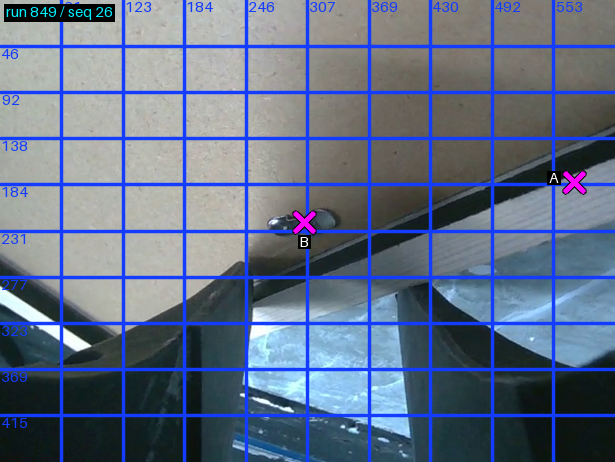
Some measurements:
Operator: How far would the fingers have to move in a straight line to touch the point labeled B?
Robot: around 0.025m
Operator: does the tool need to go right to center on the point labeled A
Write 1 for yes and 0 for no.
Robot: 1
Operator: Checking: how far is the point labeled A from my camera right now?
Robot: around 0.093m
